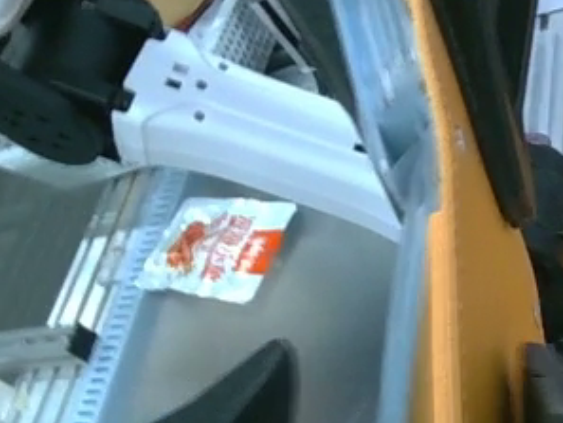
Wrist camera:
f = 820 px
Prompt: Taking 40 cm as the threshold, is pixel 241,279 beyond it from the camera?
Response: Yes

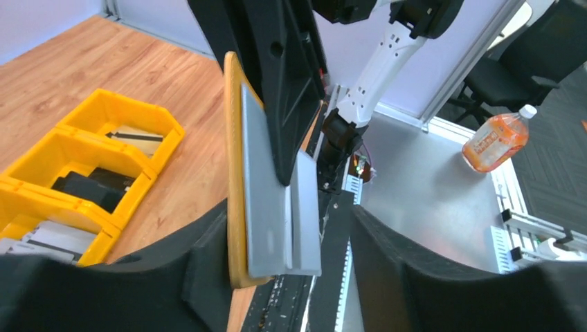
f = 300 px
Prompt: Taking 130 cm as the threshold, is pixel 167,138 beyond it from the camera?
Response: No

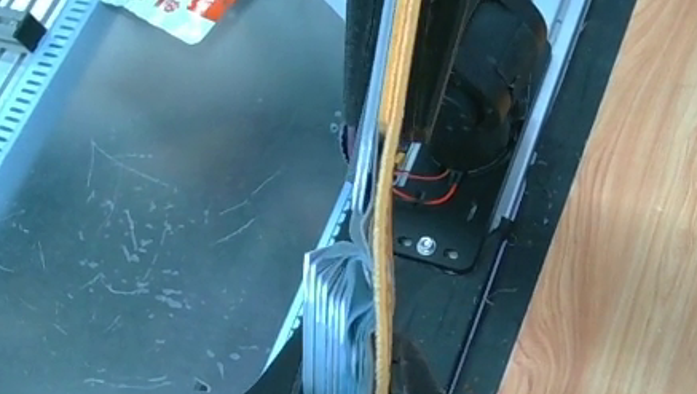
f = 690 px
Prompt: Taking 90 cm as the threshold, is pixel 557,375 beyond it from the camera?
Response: No

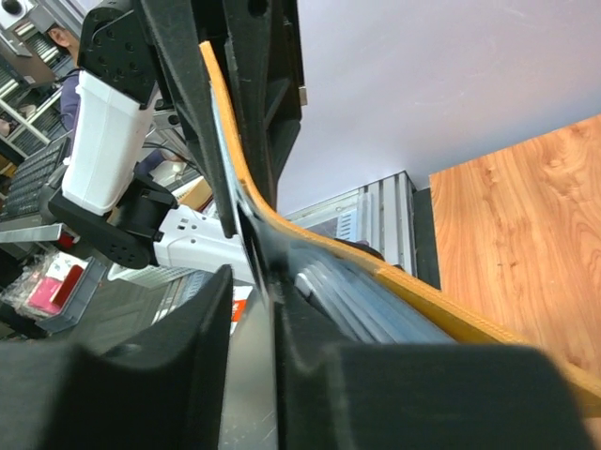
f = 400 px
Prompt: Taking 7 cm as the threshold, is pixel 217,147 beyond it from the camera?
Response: Yes

